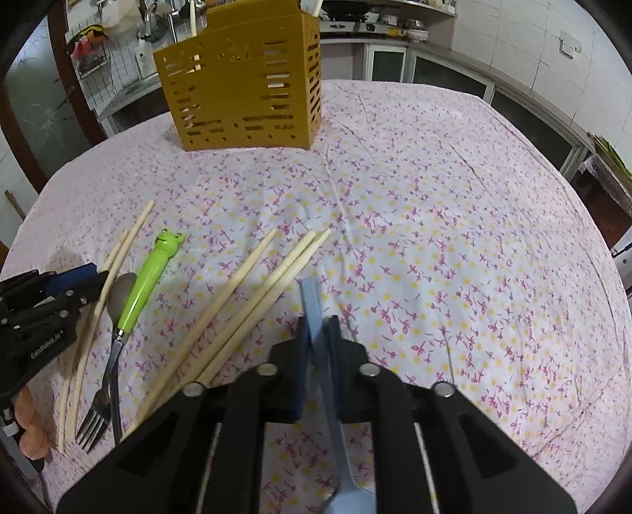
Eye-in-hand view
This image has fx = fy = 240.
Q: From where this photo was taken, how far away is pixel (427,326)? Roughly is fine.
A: 5in, roughly.
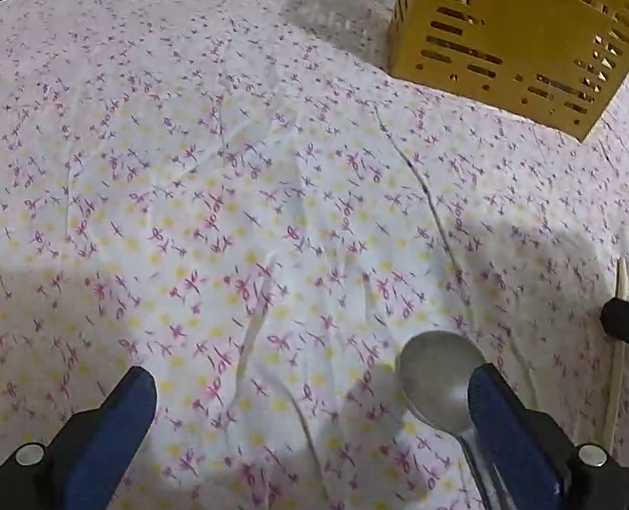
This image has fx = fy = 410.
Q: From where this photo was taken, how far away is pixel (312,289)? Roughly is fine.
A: 6in, roughly.
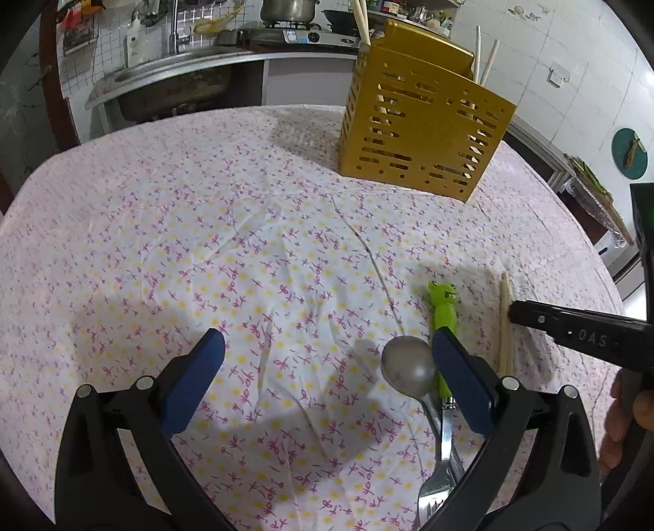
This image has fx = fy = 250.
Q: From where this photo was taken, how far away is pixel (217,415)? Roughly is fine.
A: 4in, roughly.
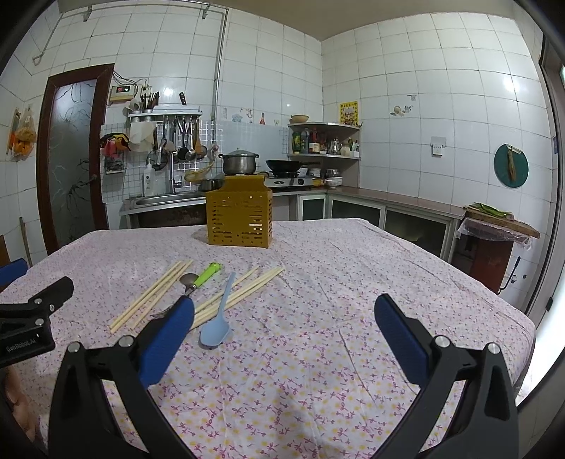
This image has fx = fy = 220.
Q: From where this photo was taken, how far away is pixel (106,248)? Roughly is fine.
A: 18in, roughly.
